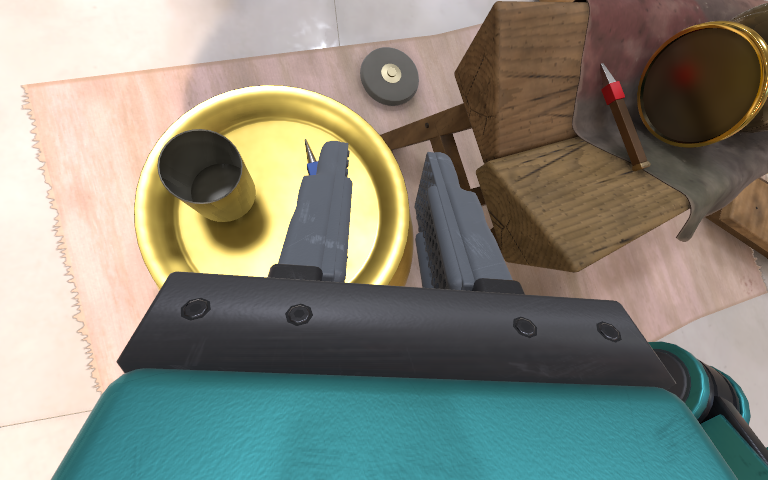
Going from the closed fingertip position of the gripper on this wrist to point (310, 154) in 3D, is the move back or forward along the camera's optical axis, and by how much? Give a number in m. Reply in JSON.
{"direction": "forward", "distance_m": 0.152}

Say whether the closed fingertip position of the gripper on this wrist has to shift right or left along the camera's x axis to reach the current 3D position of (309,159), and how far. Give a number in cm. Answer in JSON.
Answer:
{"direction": "left", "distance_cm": 6.6}

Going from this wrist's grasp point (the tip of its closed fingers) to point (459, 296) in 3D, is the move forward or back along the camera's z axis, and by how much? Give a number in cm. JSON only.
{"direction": "back", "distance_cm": 8.1}

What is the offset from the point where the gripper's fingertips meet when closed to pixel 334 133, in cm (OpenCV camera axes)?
(-4.7, -7.2, 17.0)

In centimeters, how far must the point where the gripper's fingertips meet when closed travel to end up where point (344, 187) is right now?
4.0

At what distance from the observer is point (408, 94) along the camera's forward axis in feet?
2.172

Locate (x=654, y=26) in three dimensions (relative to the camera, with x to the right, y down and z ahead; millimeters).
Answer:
(275, -217, 346)

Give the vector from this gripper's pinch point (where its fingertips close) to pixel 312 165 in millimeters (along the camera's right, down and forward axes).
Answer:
(-63, -37, 148)

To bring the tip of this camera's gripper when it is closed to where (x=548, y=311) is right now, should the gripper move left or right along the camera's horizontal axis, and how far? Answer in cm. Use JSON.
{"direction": "right", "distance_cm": 3.4}

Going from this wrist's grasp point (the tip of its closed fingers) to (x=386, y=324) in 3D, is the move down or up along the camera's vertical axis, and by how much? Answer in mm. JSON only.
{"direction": "down", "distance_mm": 44}

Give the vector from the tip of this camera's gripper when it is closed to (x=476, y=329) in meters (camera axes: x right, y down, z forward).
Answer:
(0.018, 0.045, -0.087)

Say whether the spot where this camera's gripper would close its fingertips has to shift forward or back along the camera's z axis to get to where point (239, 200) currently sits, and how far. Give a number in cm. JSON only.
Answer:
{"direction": "forward", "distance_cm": 10.4}

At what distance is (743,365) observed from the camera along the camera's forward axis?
2.592 ft

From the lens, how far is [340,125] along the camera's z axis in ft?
1.035

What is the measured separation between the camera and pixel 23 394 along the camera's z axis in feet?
1.598

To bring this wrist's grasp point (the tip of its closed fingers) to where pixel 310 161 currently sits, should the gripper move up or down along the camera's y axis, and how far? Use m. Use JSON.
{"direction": "up", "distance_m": 0.041}

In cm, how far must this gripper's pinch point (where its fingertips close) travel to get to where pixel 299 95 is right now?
20.1

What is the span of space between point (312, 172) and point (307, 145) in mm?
27
